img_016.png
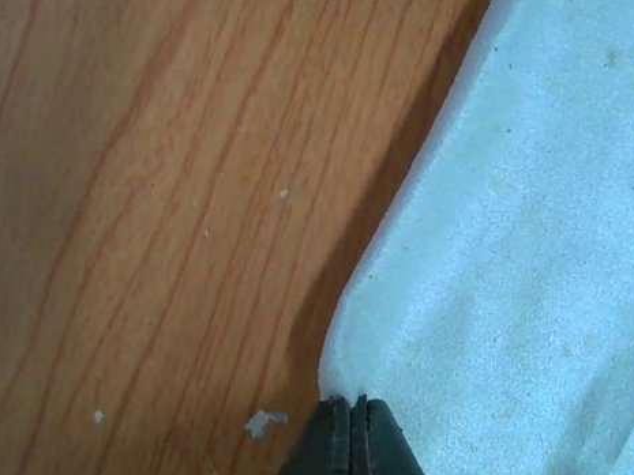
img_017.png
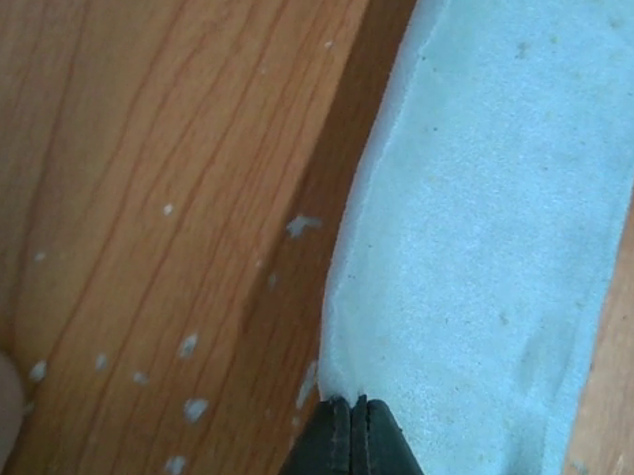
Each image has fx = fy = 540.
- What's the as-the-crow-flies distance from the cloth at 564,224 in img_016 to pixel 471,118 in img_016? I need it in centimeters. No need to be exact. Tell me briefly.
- About 3 centimeters, straight-line.
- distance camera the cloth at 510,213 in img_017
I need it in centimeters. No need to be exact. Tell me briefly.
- Maybe 11 centimeters.
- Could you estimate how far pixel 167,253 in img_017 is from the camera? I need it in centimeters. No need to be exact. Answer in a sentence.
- Pixel 167,253 in img_017 sits about 12 centimeters away.
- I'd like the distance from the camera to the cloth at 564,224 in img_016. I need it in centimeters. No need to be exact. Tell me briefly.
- Maybe 10 centimeters.
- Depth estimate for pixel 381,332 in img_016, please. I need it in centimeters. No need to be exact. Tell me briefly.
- About 10 centimeters from the camera.
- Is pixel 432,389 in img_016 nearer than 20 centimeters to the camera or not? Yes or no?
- Yes.
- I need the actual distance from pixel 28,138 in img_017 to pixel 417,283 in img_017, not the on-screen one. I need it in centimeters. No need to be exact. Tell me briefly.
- Around 9 centimeters.
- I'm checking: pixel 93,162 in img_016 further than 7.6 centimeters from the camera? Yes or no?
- Yes.
